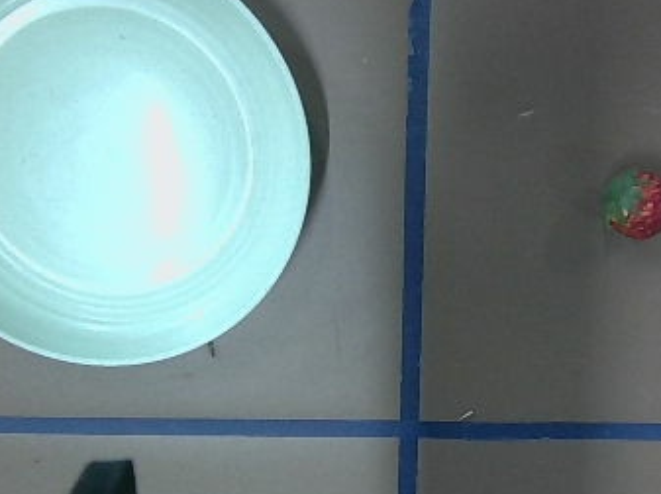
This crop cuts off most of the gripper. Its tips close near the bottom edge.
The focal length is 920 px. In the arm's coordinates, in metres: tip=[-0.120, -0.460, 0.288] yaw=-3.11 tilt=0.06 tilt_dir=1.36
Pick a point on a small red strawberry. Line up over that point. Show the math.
Small red strawberry: at (640, 206)
Going straight down, the gripper lands at: (391, 177)
Offset right in the picture ≈ 0.111 m
Offset up in the picture ≈ -0.011 m
Picture right, in the arm's axes = (cos(yaw), sin(yaw)) = (cos(-3.11), sin(-3.11)) = (-1.000, -0.032)
Picture up, in the arm's axes = (-sin(yaw), cos(yaw)) = (0.032, -1.000)
Move = offset right * picture right + offset up * picture up = 0.111 * (-1.000, -0.032) + (-0.011) * (0.032, -1.000) = (-0.111, 0.007) m
Target = tip + move = (-0.120, -0.460) + (-0.111, 0.007) = (-0.231, -0.453) m
Length of the move = sqrt((-0.111)^2 + 0.007^2) = 0.111 m
Lined up before moving (within 0.02 m)? 0.111 >= 0.02, so no
